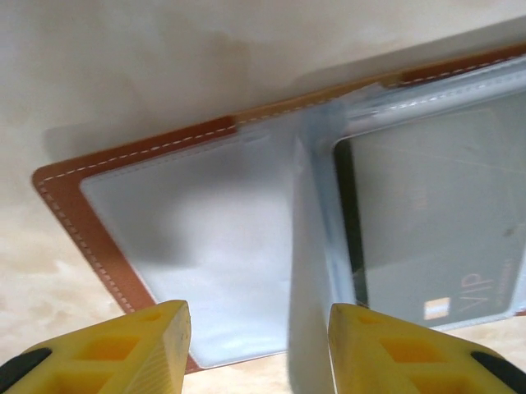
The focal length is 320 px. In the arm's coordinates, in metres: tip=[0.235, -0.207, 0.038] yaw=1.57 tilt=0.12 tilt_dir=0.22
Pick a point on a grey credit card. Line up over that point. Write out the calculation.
Grey credit card: pixel (433, 186)
Going straight down, the gripper lands at: (259, 278)
Gap right in the image ≈ 0.047 m
Gap up in the image ≈ 0.036 m
Image right, in the arm's axes = (cos(yaw), sin(yaw)) = (cos(1.57), sin(1.57)) = (0.001, 1.000)
Image up, in the arm's axes = (-sin(yaw), cos(yaw)) = (-1.000, 0.001)
Move = gap right × image right + gap up × image up = 0.047 × (0.001, 1.000) + 0.036 × (-1.000, 0.001) = (-0.036, 0.047) m
Goal = tip + move = (0.235, -0.207) + (-0.036, 0.047) = (0.199, -0.160) m
Length of the move = √((-0.036)² + 0.047²) = 0.059 m
Lined up already (within 0.02 m)? 0.059 ≥ 0.02, so no
